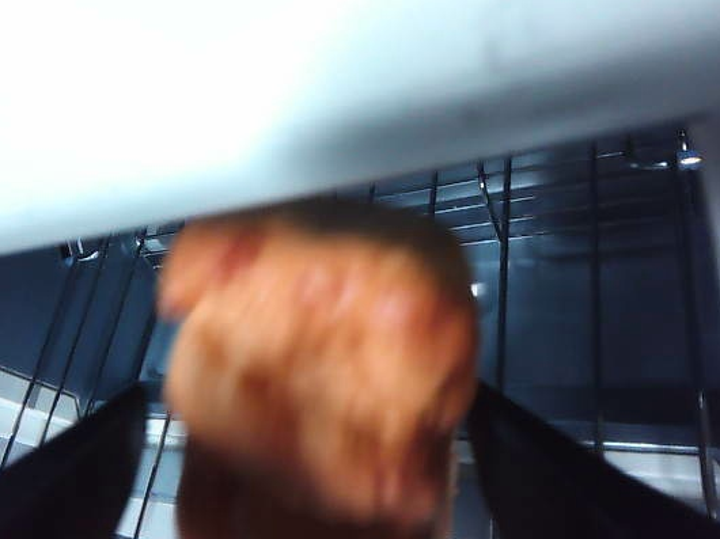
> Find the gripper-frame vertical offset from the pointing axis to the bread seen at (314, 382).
Up: 19 mm
